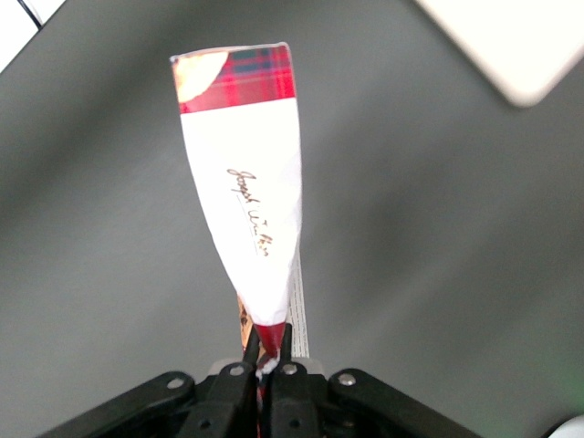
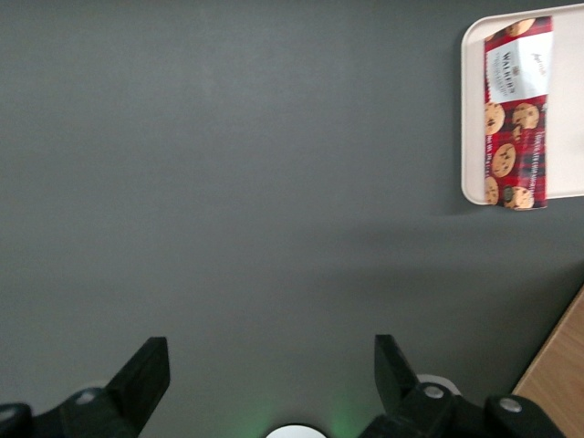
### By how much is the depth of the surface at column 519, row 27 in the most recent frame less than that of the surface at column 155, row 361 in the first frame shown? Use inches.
3.5 inches

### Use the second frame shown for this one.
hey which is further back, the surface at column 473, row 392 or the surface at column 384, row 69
the surface at column 473, row 392

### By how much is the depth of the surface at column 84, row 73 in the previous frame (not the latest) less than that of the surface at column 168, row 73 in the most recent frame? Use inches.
3.5 inches

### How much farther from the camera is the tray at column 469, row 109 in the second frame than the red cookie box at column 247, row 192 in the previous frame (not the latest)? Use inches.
15.9 inches

